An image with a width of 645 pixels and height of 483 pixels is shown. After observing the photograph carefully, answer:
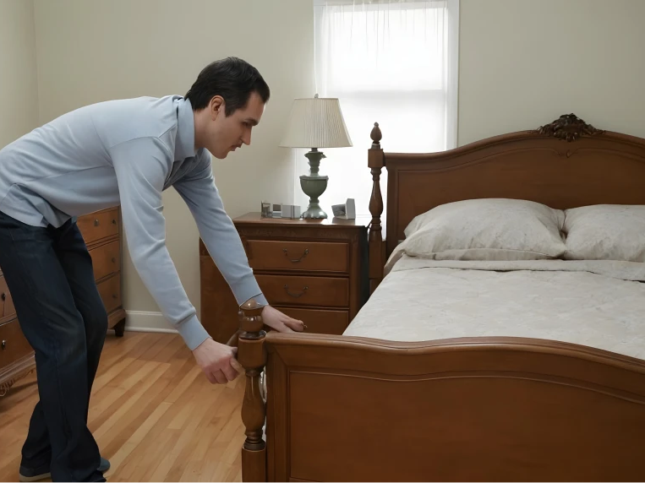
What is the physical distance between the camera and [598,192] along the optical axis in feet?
11.1

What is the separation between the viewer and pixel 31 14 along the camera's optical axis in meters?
3.94

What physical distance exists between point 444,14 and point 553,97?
0.68 m

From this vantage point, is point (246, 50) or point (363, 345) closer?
point (363, 345)

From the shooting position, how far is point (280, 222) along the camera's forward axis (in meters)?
3.43

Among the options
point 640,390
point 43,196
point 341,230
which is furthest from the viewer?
point 341,230

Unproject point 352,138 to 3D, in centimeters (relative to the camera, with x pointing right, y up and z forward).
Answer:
(16, 55, 376)

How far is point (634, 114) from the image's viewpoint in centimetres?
346

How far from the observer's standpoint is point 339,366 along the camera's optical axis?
1.52 meters

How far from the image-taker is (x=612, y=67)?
3.47m

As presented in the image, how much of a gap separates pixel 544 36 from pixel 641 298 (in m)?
1.67

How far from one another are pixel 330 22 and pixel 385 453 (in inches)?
106

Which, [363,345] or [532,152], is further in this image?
[532,152]

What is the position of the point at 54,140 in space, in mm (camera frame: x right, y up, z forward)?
(-711, 268, 1835)

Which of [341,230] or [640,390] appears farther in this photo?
[341,230]

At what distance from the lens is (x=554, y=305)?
7.31ft

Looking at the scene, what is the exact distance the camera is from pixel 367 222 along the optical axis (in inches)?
142

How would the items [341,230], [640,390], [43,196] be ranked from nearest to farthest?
[640,390], [43,196], [341,230]

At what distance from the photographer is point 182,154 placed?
1.74m

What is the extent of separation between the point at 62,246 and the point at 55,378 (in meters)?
0.39

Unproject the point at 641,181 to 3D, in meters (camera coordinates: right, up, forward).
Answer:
(1.48, 0.28, 3.36)

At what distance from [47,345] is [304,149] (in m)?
2.16

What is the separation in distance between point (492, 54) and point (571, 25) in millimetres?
385
